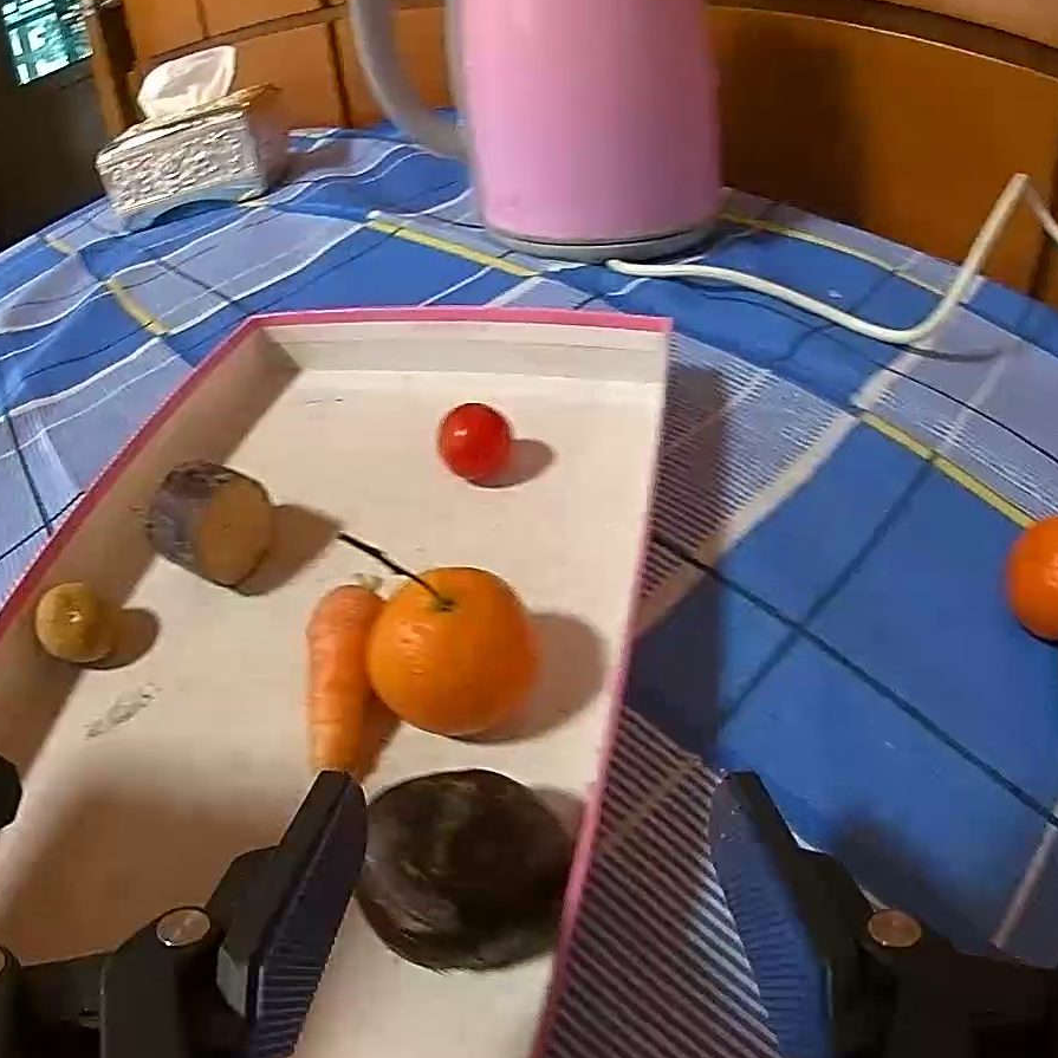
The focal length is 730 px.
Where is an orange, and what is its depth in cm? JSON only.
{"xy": [456, 659], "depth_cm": 16.0}
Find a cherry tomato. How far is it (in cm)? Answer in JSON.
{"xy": [476, 440], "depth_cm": 23.1}
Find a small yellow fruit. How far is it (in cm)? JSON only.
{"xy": [76, 625], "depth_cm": 18.9}
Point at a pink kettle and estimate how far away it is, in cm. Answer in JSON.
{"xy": [582, 71], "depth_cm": 28.7}
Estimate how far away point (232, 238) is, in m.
0.485
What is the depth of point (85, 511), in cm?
21.5
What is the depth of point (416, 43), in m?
0.584
